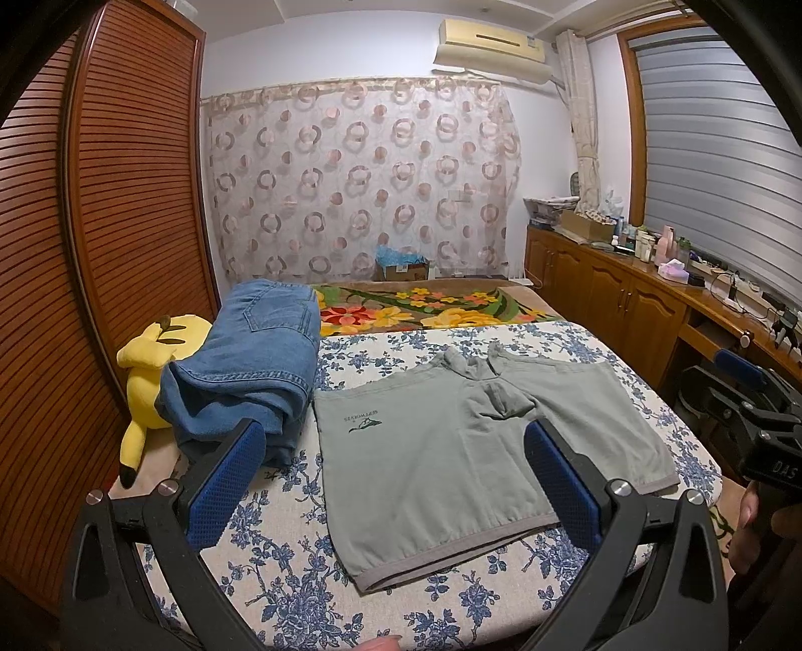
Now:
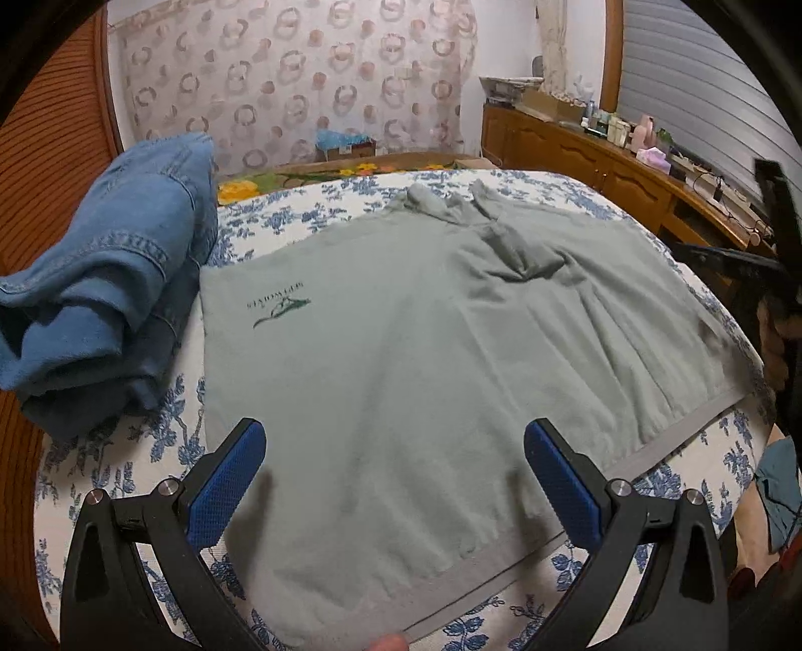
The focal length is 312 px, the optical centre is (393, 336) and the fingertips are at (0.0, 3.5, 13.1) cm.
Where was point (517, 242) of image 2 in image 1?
[502, 396]
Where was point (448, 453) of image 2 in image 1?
[442, 501]
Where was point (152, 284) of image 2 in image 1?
[303, 402]
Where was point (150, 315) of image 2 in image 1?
[298, 417]
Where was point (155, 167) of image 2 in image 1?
[291, 323]
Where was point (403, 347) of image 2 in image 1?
[428, 452]
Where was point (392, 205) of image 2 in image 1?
[434, 361]
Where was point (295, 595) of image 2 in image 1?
[360, 552]
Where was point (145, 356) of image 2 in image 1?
[289, 437]
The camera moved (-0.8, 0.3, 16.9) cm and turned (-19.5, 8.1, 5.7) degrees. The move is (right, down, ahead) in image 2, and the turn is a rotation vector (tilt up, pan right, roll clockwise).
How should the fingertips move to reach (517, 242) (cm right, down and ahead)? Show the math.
In image 1: (502, 396)
Lens distortion: small
Without the rotation = (502, 396) rotated by (19.5, -8.1, -5.7) degrees = (454, 280)
Parallax in x = 454 - 517 = -63 px
Pixels from centre = 454 - 393 = 61 px
Depth = (focal length · move right - pixels from centre · move ahead) / parallax = (312 · (-0.8) - 61 · 16.9) / (-63) = (-249.6 - 1030.9) / (-63) = -1280.5 / (-63) = 20.3 cm
Right of the camera ≈ 8.8 cm
Down from the camera ≈ -6.7 cm
From the fingertips = (right, down, depth) - fingertips = (8.8, -6.7, 20.3) - (0.0, 3.5, 13.1) = (8.8, -10.2, 7.2) cm
Between the fingers? no
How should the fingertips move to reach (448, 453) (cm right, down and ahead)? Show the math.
In image 1: (442, 501)
Lens distortion: too large to triangulate
Depth by eye ≈ 12.6 cm
Right of the camera ≈ 2.4 cm
Down from the camera ≈ 5.0 cm
From the fingertips = (right, down, depth) - fingertips = (2.4, 5.0, 12.6) - (0.0, 3.5, 13.1) = (2.4, 1.5, -0.5) cm
Between the fingers? maybe
